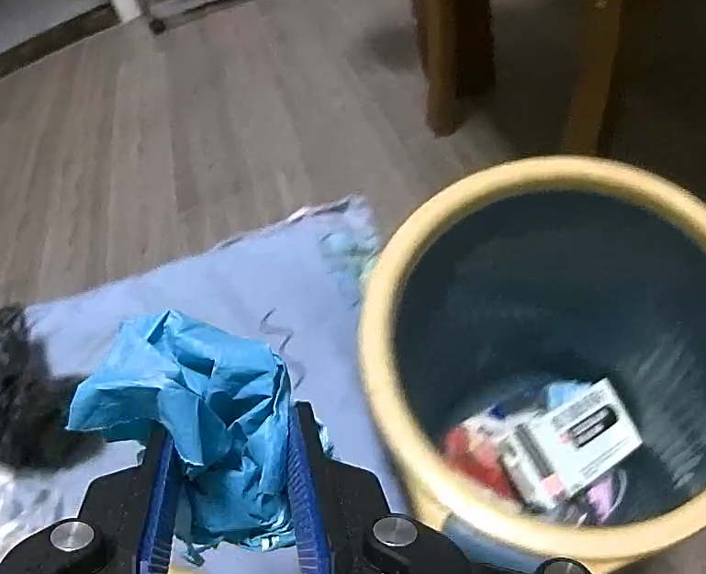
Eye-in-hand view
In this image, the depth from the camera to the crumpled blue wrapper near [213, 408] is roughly 113 millimetres.
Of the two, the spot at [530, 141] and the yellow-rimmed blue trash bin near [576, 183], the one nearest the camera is the yellow-rimmed blue trash bin near [576, 183].
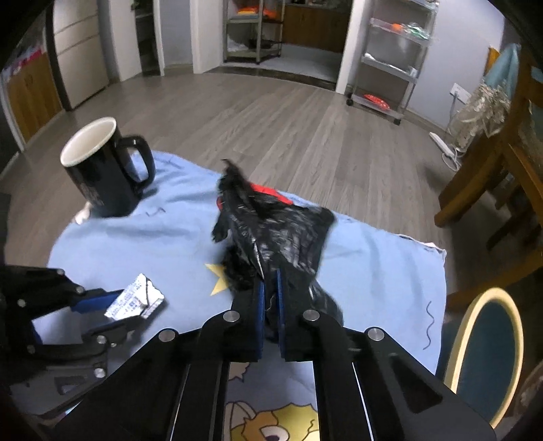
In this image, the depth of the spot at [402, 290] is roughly 191 millimetres.
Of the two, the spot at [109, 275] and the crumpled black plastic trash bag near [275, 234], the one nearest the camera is the crumpled black plastic trash bag near [275, 234].
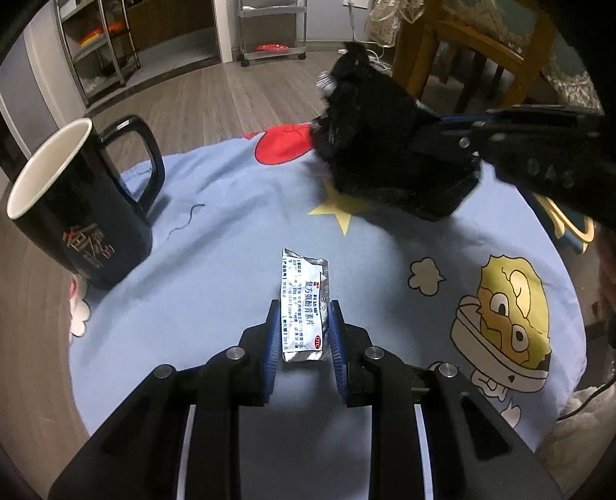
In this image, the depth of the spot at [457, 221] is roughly 189 millimetres.
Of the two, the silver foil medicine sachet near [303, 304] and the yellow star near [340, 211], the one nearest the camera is the silver foil medicine sachet.
